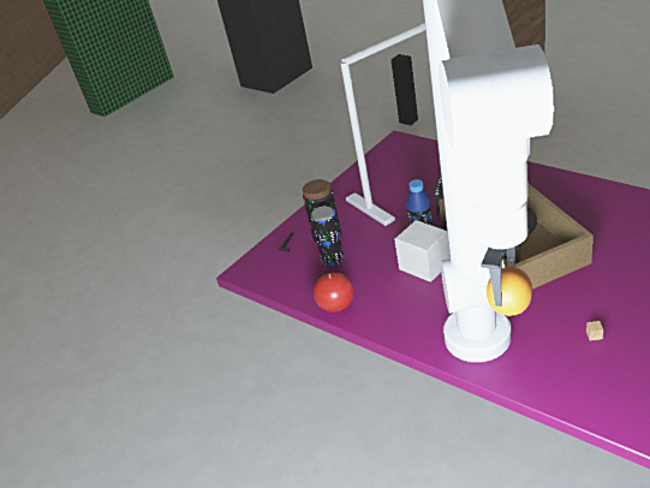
(1) Could you estimate how far the point at (407, 255) is from the camera? Use centimeters.
Solution: The distance from the camera to the point at (407, 255) is 156 cm.
(2) What is the distance between the camera and the box at (422, 250)? Use centimeters.
Solution: From the lens, the box at (422, 250) is about 152 cm away.
(3) How much larger is the depth of the point at (400, 196) than that of the point at (479, 298)? Use centimeters.
Solution: The additional distance from the camera to the point at (400, 196), beyond the point at (479, 298), is 56 cm.
